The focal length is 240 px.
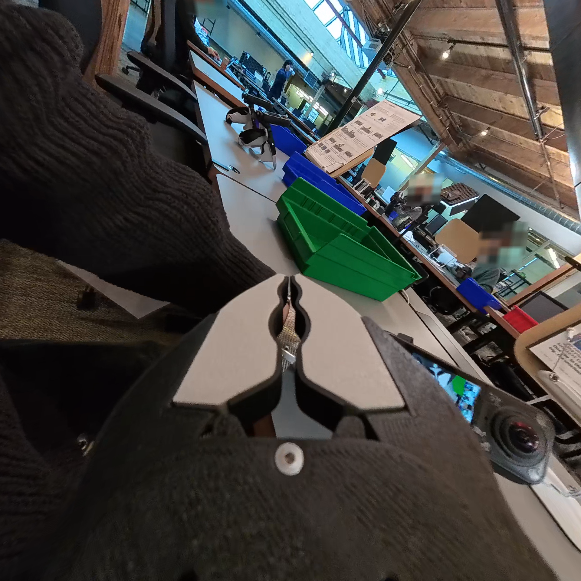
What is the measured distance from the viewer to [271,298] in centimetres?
10.7

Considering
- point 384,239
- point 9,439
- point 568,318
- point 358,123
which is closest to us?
point 9,439

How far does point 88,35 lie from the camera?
0.678m

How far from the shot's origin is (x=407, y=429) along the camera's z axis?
0.060 metres

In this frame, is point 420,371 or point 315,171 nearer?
point 420,371

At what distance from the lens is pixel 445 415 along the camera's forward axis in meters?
0.063

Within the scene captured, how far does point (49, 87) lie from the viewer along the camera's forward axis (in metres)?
0.122

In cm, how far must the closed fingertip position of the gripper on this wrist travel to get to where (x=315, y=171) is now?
94.4

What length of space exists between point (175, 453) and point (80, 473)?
0.160m

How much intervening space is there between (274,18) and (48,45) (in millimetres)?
6989

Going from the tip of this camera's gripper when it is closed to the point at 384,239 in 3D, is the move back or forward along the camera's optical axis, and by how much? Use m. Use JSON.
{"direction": "forward", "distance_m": 0.492}

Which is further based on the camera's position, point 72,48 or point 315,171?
point 315,171

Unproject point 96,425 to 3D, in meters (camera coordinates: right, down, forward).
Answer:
(-0.148, 0.103, 0.186)

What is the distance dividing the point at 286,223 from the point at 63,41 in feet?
1.261

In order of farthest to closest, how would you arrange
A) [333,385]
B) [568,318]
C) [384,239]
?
[384,239], [568,318], [333,385]

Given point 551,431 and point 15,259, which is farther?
point 15,259

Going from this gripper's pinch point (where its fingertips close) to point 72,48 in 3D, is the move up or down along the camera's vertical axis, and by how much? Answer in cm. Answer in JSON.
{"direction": "up", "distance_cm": 11.9}

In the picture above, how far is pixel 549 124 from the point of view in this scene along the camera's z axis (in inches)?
169.38

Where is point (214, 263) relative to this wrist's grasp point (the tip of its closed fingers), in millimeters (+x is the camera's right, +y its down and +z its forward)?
(-58, -14, 42)

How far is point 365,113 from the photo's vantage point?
1217 millimetres

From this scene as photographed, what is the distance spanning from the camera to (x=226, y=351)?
8.0cm

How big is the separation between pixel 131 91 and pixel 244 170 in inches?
11.24

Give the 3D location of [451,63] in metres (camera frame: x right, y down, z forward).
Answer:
(3.277, -4.619, 4.957)

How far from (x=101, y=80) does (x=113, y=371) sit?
25.43 inches

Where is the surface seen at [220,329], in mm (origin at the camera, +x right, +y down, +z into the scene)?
(-26, 14, 89)

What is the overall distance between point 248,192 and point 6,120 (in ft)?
1.590

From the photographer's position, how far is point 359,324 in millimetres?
93
